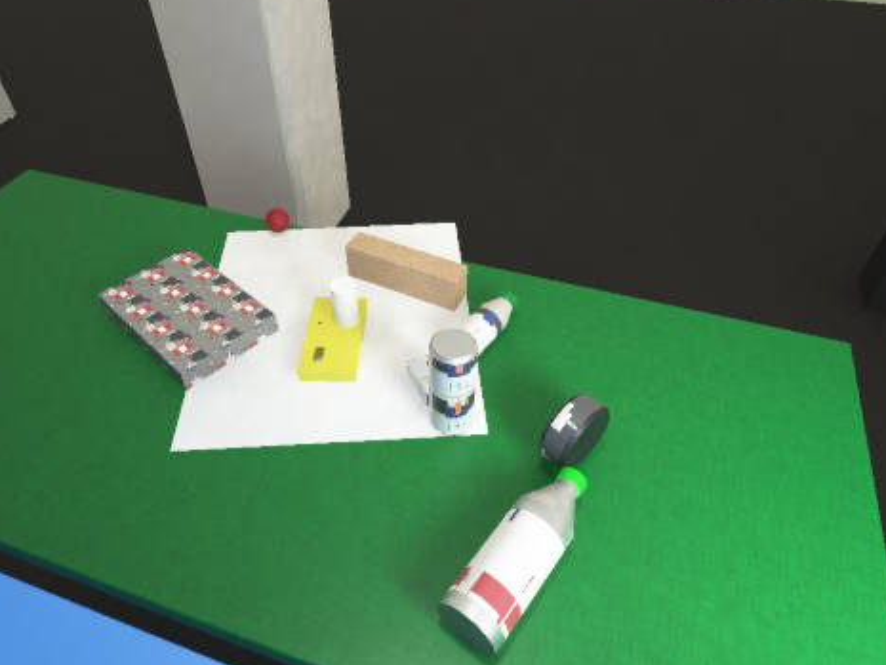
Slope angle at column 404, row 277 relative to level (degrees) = 89°
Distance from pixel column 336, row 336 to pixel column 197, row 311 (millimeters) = 196 mm
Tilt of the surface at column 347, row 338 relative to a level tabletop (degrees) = 1°
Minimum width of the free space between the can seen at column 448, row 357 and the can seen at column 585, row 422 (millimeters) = 87 mm
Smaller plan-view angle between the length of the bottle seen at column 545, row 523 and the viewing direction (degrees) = 37°
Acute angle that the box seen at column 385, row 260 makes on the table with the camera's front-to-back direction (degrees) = 65°
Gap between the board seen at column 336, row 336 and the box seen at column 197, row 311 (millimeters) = 44 mm
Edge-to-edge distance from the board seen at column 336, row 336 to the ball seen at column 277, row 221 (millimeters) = 182 mm
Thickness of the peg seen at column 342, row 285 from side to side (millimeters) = 33 mm
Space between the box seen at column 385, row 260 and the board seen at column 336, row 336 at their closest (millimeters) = 48 mm
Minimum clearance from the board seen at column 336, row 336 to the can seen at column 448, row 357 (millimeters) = 106 mm
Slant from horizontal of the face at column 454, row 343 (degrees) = 0°
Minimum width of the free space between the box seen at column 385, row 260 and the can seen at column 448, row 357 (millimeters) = 161 mm
